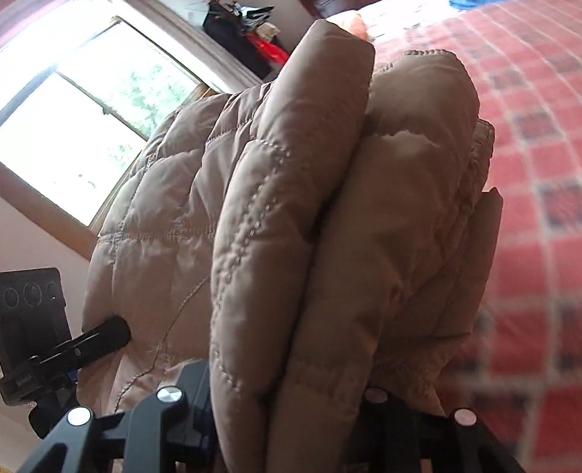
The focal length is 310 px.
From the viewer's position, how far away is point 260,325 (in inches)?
2.52

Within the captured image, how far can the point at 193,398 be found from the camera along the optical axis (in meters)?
0.076

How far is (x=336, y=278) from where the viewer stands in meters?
0.064

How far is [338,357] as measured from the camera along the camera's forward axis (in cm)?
6.1

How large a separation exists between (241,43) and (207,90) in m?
0.537

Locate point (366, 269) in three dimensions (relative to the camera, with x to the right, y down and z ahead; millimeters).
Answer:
(16, 7, 63)

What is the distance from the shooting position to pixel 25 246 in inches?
42.14

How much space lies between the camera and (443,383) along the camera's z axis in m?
0.157

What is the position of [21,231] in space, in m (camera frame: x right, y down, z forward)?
(-1.325, -0.063, 1.066)

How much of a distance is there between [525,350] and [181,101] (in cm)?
225.9

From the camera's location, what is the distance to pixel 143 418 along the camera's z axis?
0.060 metres

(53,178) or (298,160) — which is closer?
(298,160)

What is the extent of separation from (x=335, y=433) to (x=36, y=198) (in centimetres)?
171.4

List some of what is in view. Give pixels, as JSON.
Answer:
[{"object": "window", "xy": [73, 113]}]

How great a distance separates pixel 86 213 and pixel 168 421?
1.704m

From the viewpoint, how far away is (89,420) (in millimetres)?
56

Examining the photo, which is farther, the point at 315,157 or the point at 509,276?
the point at 509,276

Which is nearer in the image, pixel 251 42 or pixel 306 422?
pixel 306 422
